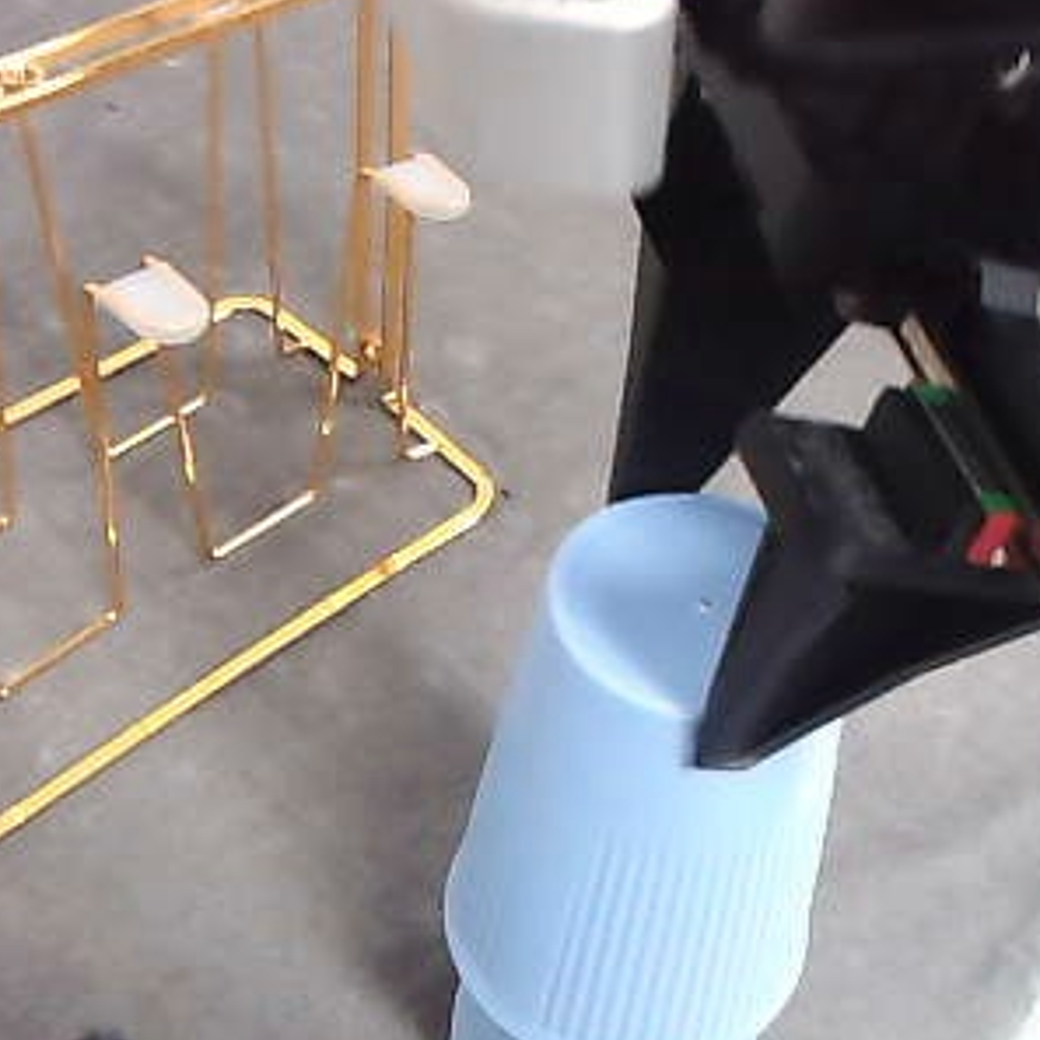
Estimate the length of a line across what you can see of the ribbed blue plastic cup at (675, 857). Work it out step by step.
True size ≈ 7.4 cm
Endpoints: (478, 797), (809, 898)
Apparent size = √((809 - 478)² + (898 - 797)²) = 346 px
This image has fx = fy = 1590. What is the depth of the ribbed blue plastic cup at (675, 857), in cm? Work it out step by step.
Distance = focal length × true size / apparent size = 1590 × 7.4 / 346 = 34.0 cm
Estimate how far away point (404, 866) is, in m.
0.48
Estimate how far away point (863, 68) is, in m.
0.24
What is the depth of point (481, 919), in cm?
35.1
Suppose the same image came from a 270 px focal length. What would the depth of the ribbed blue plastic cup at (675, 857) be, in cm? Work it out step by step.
Distance = focal length × true size / apparent size = 270 × 7.4 / 346 = 5.8 cm
